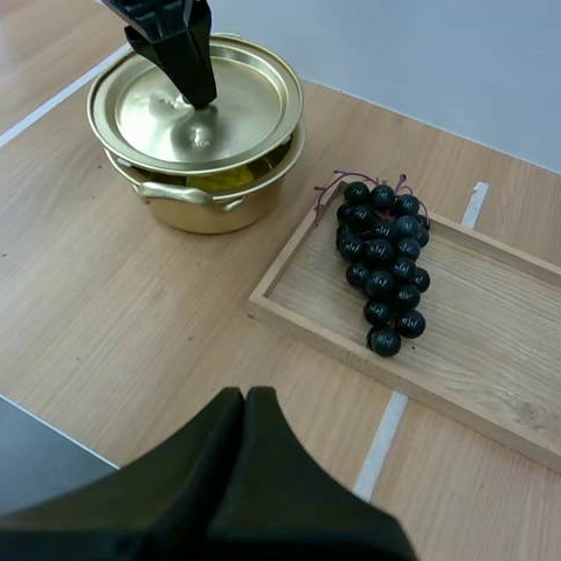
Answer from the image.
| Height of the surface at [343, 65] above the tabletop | 3.0 cm |
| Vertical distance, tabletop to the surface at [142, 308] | 0.0 cm |
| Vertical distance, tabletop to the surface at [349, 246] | 4.7 cm |
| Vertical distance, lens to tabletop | 32.2 cm |
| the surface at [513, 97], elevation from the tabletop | 6.0 cm |
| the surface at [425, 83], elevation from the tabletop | 4.4 cm |
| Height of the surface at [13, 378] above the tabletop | 0.0 cm |
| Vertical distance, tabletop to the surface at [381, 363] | 2.4 cm |
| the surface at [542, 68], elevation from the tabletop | 9.5 cm |
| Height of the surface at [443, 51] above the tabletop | 8.1 cm |
